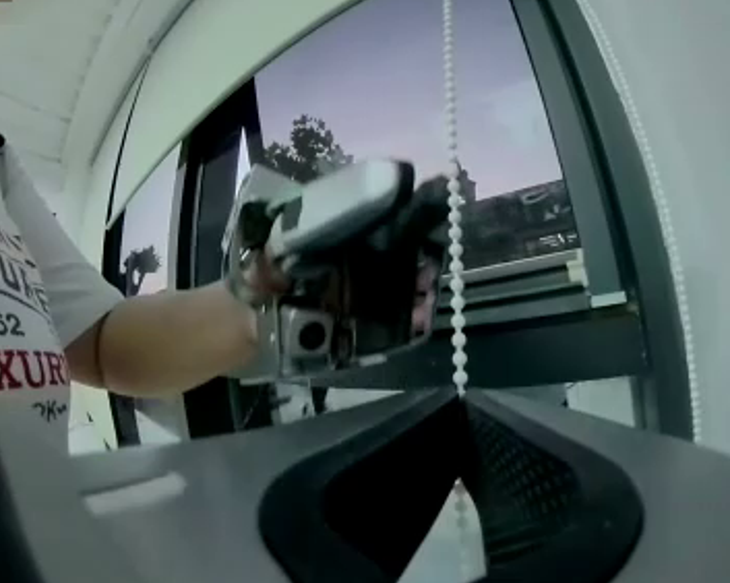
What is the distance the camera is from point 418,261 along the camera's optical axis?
18.8 cm

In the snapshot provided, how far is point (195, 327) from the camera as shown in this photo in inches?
10.32

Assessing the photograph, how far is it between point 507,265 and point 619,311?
0.12 metres

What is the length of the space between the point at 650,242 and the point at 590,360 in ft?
0.41

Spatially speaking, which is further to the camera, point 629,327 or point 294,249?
point 629,327

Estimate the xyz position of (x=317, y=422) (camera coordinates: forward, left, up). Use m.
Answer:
(0.084, 0.013, -0.034)

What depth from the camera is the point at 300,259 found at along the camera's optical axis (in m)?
0.18

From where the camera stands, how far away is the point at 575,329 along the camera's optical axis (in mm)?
250

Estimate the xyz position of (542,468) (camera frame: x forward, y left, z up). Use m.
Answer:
(0.064, -0.039, -0.045)

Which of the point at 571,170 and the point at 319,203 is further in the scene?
the point at 571,170

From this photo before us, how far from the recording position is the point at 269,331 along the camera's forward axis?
0.20 metres

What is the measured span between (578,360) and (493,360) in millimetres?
87

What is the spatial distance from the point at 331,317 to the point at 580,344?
22.5 centimetres

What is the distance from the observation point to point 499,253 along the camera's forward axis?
1.009 feet

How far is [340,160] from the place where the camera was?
1.651ft

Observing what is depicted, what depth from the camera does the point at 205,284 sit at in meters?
0.72

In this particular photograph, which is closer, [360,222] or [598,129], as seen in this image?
[360,222]

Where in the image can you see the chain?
(453, 234)
